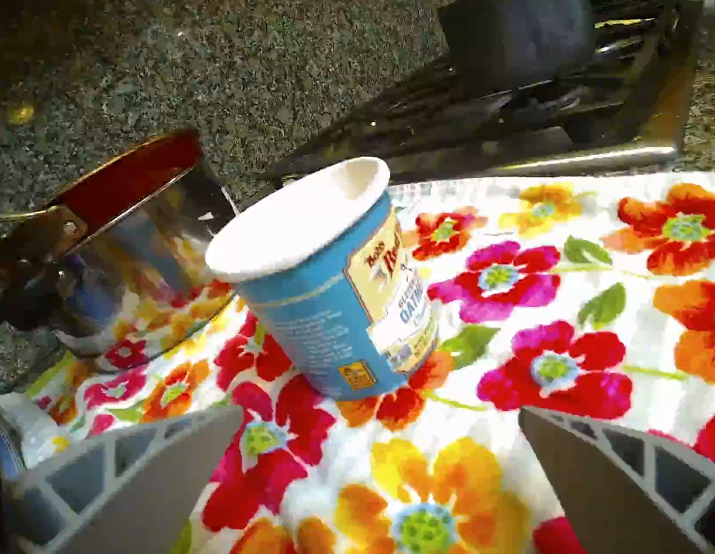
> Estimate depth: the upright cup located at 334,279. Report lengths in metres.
~0.152 metres
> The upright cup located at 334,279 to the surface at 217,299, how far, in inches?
~8.3 inches
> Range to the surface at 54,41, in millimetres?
~463 millimetres
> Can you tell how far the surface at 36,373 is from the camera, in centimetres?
~43.5 centimetres
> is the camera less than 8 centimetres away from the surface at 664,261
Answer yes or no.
no
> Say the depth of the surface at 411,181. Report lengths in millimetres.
~380 millimetres
